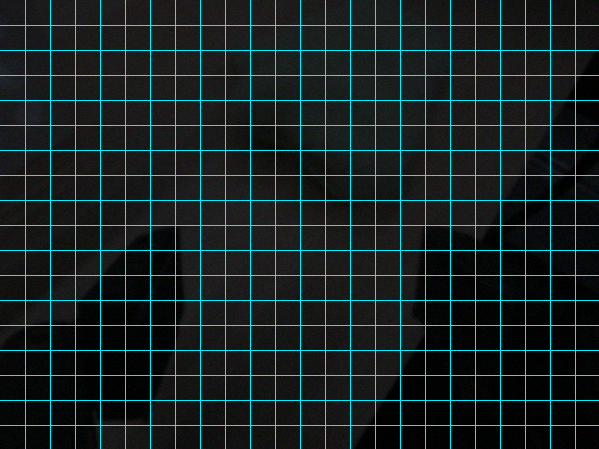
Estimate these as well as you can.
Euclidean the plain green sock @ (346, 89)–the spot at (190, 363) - 0.107 m
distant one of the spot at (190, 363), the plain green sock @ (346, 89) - The plain green sock @ (346, 89)
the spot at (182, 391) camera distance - 0.111 m
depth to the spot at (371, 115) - 0.143 m
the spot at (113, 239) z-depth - 0.129 m
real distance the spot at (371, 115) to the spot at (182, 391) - 0.107 m
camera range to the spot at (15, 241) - 0.122 m
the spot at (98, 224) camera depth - 0.130 m
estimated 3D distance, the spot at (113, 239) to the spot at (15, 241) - 0.030 m
